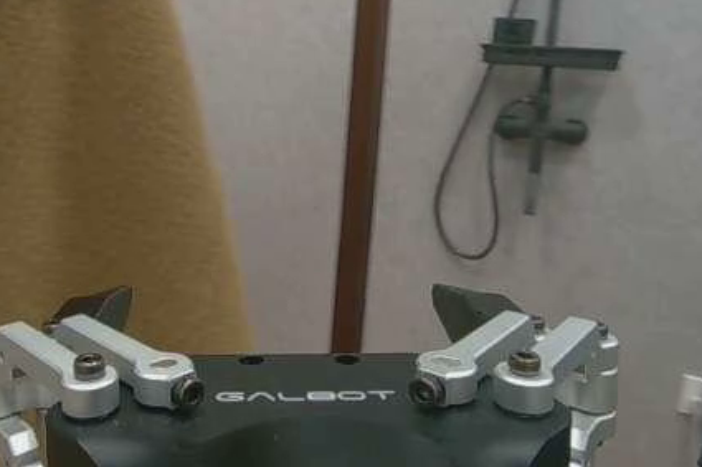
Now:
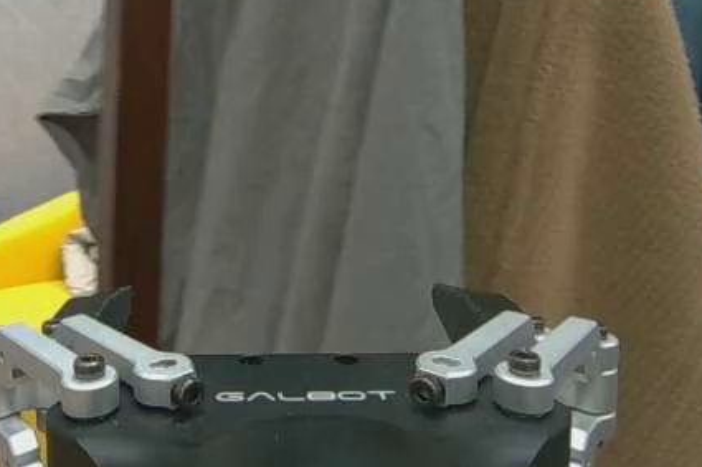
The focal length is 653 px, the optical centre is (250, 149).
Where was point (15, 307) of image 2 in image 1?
out of view
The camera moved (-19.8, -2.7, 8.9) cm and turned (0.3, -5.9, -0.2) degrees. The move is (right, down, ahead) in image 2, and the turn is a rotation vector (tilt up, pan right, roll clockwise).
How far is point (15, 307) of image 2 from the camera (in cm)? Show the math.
Match in image 1: out of view, so can't triangulate
Depth ≈ 152.5 cm
